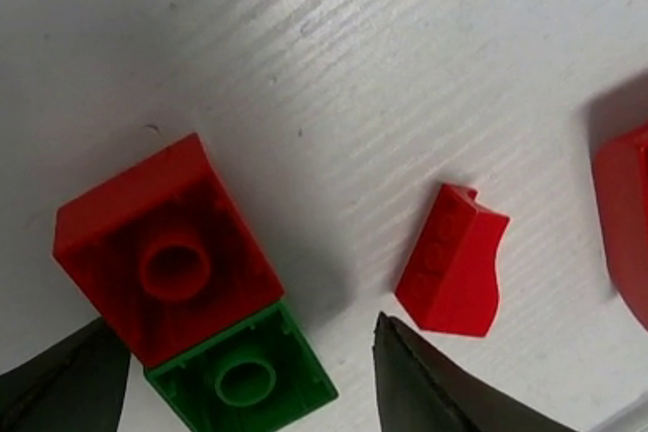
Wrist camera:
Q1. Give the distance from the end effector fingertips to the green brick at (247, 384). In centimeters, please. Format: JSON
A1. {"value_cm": 1.3}

